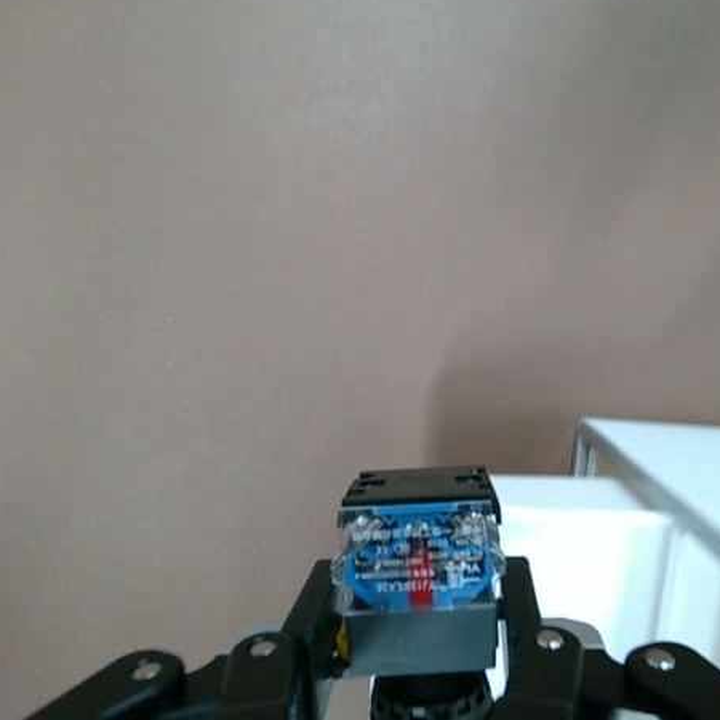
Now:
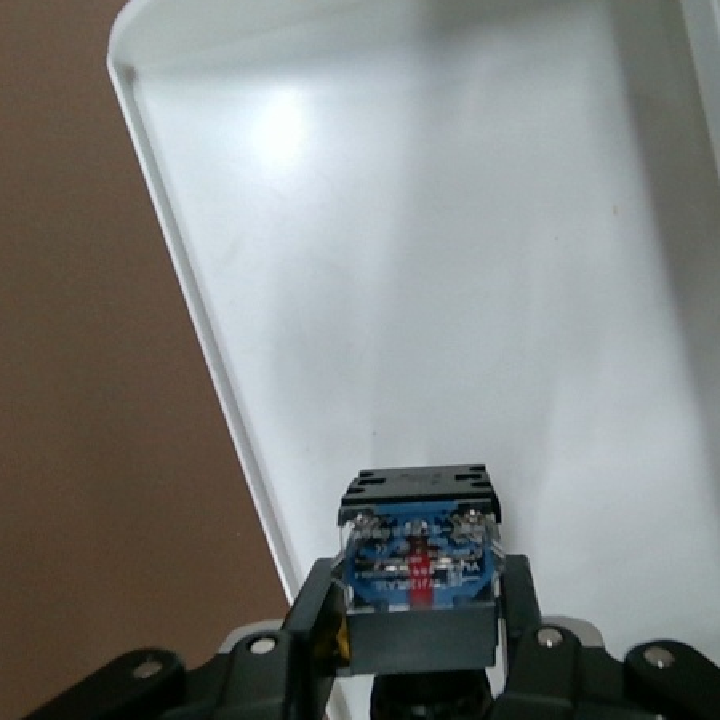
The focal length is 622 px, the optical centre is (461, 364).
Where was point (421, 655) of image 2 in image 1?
moved
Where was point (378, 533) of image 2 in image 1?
moved
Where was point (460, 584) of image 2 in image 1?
moved
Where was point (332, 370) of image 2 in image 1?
hidden
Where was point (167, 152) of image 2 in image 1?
hidden
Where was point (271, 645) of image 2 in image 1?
on the gripper
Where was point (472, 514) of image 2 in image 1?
moved
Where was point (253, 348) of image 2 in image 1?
hidden
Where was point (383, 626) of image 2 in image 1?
moved
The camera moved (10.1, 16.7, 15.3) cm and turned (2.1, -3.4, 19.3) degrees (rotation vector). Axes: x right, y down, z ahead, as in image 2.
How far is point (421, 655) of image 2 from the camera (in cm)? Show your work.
Match in image 1: it moved, so can't triangulate
Estimated depth ≈ 12.9 cm
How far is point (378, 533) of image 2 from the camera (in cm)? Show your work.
Match in image 1: it moved, so can't triangulate
Estimated depth ≈ 13.4 cm
